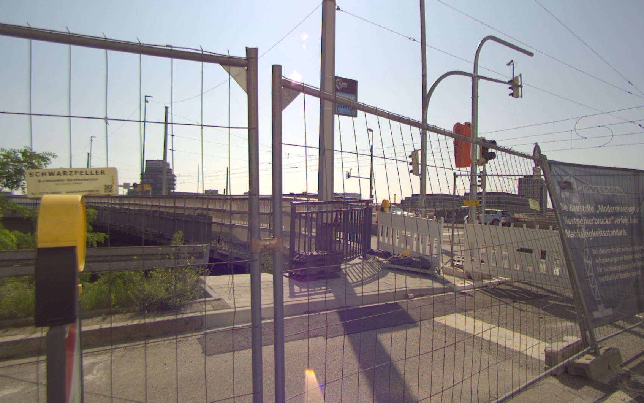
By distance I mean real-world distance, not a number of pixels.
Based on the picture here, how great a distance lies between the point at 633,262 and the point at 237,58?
5.60 meters

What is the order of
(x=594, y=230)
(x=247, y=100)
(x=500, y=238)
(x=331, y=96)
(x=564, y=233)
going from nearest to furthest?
(x=247, y=100) → (x=331, y=96) → (x=564, y=233) → (x=594, y=230) → (x=500, y=238)

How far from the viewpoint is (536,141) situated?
10.6 m

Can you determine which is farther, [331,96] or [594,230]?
[594,230]

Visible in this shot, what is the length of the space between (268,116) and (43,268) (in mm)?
4652

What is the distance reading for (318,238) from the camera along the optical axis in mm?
9070

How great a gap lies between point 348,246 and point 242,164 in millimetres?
9015

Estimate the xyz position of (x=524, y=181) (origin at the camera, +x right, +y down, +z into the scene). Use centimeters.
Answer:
(182, -17, 346)

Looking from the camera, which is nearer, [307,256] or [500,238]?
[307,256]

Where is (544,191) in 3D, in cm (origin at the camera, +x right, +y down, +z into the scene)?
(220, -9, 380)

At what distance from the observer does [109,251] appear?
4946mm

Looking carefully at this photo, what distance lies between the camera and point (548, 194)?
12.9 ft

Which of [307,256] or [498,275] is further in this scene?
[498,275]

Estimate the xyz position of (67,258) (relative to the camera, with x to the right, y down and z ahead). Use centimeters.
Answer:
(-334, 72, 478)

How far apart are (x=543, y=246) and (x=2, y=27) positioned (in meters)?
7.30

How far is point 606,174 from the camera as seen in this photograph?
466 centimetres

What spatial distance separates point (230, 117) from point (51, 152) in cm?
679

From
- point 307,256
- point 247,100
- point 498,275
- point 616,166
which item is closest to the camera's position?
point 247,100

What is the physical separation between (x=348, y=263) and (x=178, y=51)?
6.91 meters

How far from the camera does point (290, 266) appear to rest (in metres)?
6.70

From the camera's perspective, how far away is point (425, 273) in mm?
7311

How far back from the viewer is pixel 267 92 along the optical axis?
1402 millimetres

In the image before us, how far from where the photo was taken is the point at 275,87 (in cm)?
142
